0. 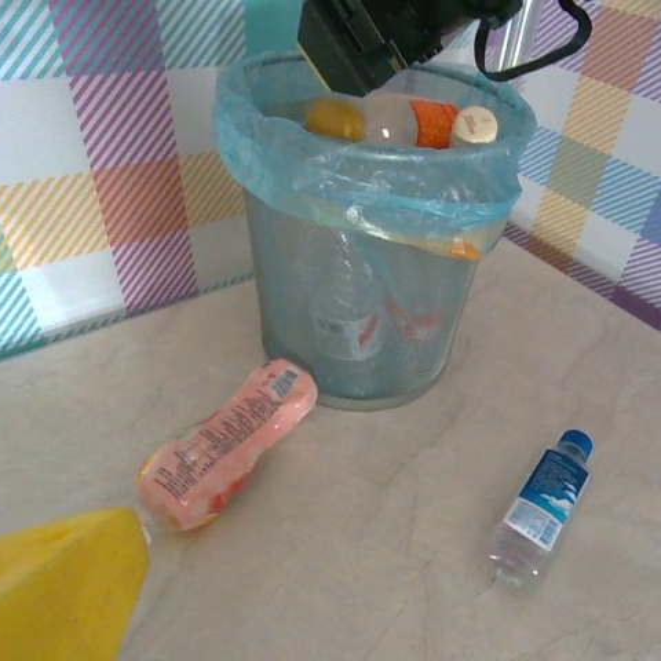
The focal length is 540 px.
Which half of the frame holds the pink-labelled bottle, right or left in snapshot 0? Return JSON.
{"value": "left"}

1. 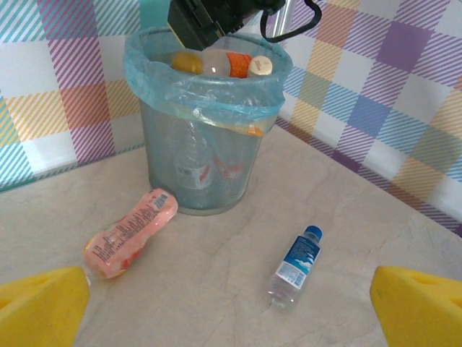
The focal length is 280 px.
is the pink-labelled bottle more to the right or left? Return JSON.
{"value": "left"}

